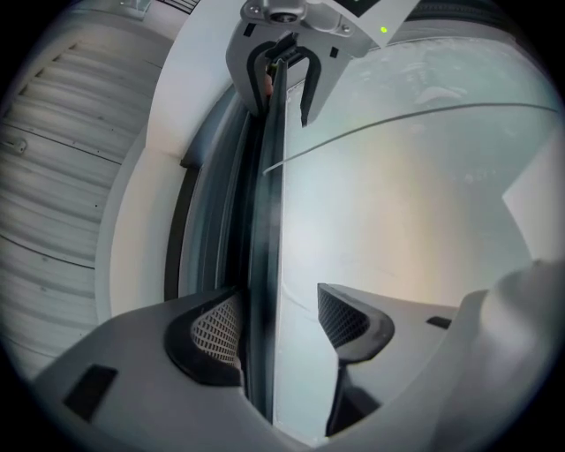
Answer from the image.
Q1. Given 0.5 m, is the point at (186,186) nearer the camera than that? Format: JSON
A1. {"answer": false}

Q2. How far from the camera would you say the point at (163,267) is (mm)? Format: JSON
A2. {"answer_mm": 534}

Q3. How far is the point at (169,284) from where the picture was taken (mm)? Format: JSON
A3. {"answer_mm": 526}

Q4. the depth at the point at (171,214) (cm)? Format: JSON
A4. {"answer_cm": 60.0}

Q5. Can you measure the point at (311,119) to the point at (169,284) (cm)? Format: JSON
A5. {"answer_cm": 84.6}

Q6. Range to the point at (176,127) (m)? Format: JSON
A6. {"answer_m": 0.432}

